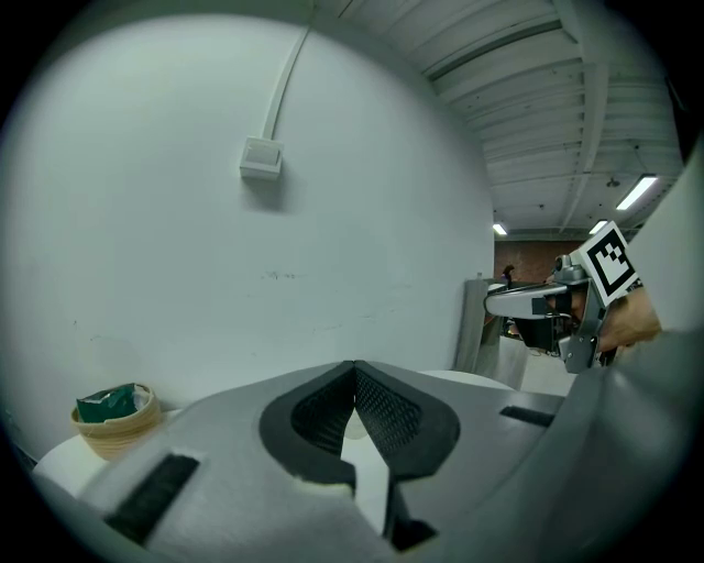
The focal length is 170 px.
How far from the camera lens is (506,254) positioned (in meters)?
3.60

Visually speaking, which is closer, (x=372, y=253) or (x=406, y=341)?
(x=372, y=253)

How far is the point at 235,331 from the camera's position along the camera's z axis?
324mm

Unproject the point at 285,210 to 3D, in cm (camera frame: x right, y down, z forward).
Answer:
(-16.0, -16.8, 36.4)

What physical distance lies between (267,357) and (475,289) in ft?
3.67

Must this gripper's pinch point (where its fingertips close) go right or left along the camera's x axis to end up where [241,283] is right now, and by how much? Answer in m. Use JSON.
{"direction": "left", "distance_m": 0.252}

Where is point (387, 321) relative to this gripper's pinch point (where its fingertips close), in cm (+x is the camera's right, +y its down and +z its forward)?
(11.9, 9.4, 47.0)

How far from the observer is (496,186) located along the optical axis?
6.723 ft

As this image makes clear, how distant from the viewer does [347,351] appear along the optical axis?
0.49 metres

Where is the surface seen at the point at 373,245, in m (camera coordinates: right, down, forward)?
(0.067, -0.111, 0.516)

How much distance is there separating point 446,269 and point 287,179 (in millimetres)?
797

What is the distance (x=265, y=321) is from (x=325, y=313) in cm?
15.5

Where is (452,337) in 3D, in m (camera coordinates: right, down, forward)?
(0.632, 0.356, 0.926)

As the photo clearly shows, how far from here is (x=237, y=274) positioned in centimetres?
32.0

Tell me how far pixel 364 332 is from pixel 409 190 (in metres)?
0.57

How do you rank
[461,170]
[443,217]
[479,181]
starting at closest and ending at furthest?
1. [443,217]
2. [461,170]
3. [479,181]

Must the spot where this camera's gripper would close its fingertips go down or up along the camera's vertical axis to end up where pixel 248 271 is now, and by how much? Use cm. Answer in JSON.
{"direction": "up", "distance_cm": 7.5}

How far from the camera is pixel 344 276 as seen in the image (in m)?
0.47

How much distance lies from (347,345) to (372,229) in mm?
373

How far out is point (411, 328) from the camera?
2.179 feet

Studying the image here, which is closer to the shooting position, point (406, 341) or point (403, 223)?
point (403, 223)

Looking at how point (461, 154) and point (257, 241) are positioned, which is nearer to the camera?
point (257, 241)

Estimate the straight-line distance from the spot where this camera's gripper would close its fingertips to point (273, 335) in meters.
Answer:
0.34

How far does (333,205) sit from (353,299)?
0.28m

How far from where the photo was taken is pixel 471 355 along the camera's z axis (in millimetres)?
896

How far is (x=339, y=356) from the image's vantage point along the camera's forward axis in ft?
1.57

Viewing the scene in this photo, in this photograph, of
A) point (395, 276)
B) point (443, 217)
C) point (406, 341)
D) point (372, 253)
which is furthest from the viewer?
point (443, 217)
